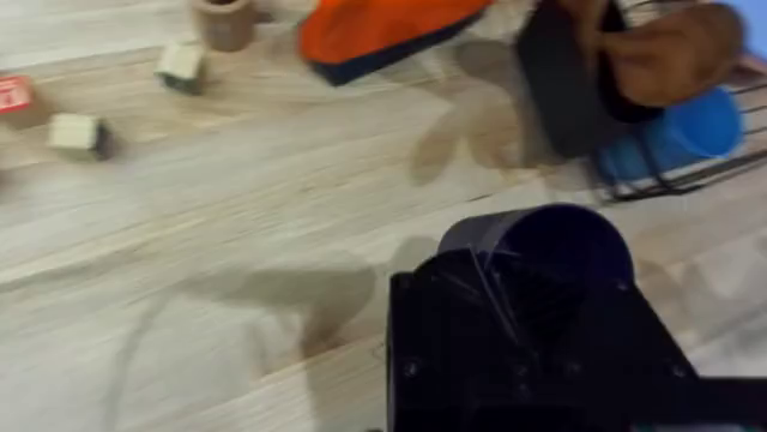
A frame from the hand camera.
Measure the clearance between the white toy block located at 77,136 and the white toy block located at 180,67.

~6.4 cm.

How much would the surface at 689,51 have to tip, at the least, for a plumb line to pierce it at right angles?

~84 degrees.

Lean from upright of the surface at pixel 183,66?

~83 degrees.

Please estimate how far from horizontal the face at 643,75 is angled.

~68 degrees.

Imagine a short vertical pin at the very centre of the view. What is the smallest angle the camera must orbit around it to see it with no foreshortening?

~71 degrees.

